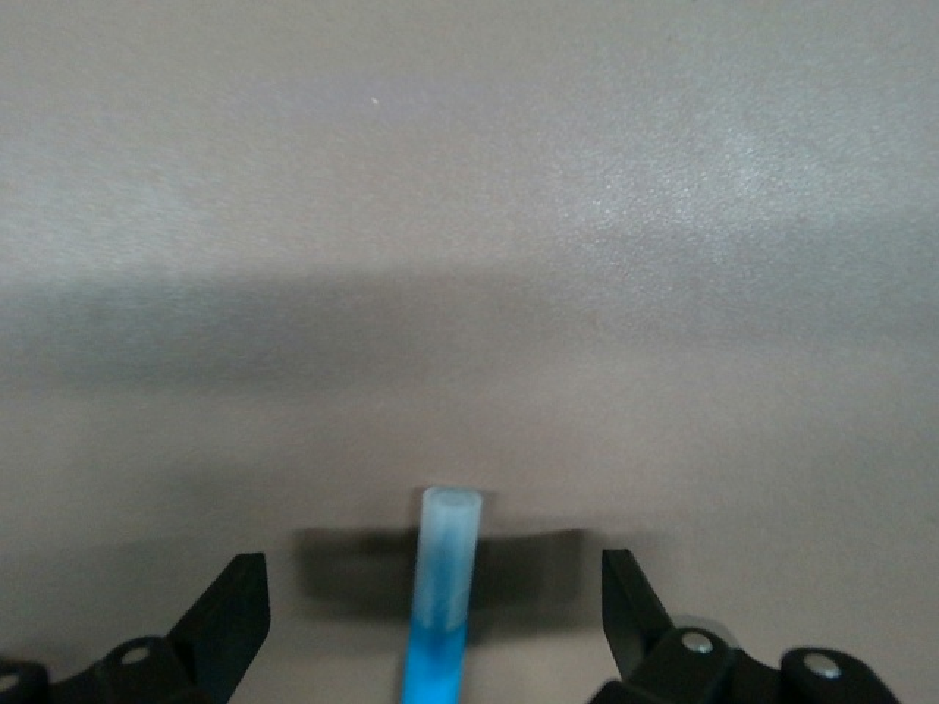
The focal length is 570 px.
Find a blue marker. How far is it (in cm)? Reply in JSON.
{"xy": [443, 600], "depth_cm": 15.0}
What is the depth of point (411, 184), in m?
0.141
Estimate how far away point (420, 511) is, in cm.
15.5
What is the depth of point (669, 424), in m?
0.151
